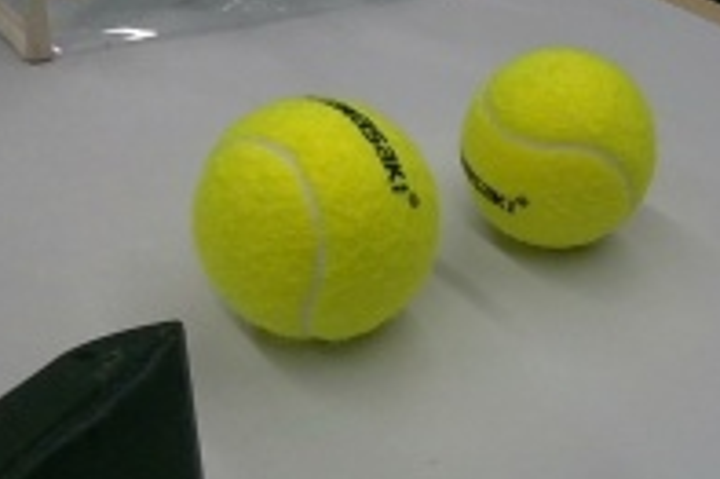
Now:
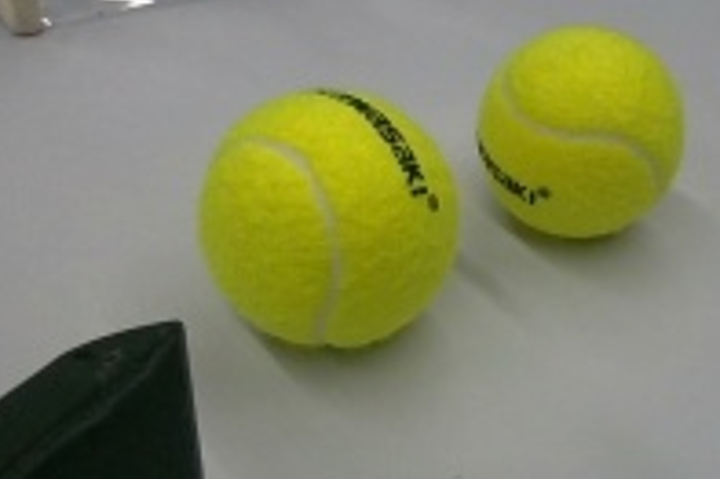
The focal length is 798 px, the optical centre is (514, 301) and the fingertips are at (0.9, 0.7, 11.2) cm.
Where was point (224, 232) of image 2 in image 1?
[216, 223]
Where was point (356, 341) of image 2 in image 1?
[341, 334]
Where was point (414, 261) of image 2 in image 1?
[395, 253]
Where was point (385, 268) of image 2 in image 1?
[367, 258]
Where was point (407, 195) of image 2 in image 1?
[389, 191]
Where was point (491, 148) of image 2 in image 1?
[473, 160]
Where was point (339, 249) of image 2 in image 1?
[324, 239]
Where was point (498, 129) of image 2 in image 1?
[479, 141]
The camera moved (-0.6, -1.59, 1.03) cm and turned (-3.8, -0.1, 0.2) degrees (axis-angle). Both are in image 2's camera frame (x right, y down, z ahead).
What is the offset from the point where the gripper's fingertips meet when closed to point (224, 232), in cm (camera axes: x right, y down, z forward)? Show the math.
Same point in image 1: (216, 223)
Lens distortion: small
Corrected for the turn = (216, 223) rotated by (3.8, 0.1, -0.2) degrees = (215, 170)
Shift in y = 170 - 232 = -62 px
Pixels from centre = 170 - 301 = -131 px
Depth = (focal length * move down - pixels from centre * move ahead) / shift = (798 * (-1.59) - (-131) * 1.03) / (-62) = (-1268.82 - (-134.93)) / (-62) = -1133.89 / (-62) = 18.3 cm
Right of the camera = (x - centre x) * depth / focal length = (224 - 514) * 18.3 / 798 = -6.7 cm
Down from the camera = (y - centre y) * depth / focal length = (232 - 301) * 18.3 / 798 = -1.6 cm
From the fingertips = (right, down, depth) - fingertips = (-6.7, -1.6, 18.3) - (0.9, 0.7, 11.2) = (-7.6, -2.3, 7.1) cm
Would closing now pinch that exact spot? no
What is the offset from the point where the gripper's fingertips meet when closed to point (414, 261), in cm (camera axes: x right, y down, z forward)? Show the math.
Same point in image 1: (395, 253)
Lens distortion: small
Corrected for the turn = (395, 253) rotated by (3.8, 0.1, -0.2) degrees = (395, 200)
Shift in y = 200 - 261 = -61 px
Pixels from centre = 200 - 301 = -101 px
Depth = (focal length * move down - pixels from centre * move ahead) / shift = (798 * (-1.59) - (-101) * 1.03) / (-61) = (-1268.82 - (-104.03)) / (-61) = -1164.79 / (-61) = 19.1 cm
Right of the camera = (x - centre x) * depth / focal length = (414 - 514) * 19.1 / 798 = -2.4 cm
Down from the camera = (y - centre y) * depth / focal length = (261 - 301) * 19.1 / 798 = -1.0 cm
From the fingertips = (right, down, depth) - fingertips = (-2.4, -1.0, 19.1) - (0.9, 0.7, 11.2) = (-3.3, -1.7, 7.9) cm
Would closing now pinch that exact spot? no
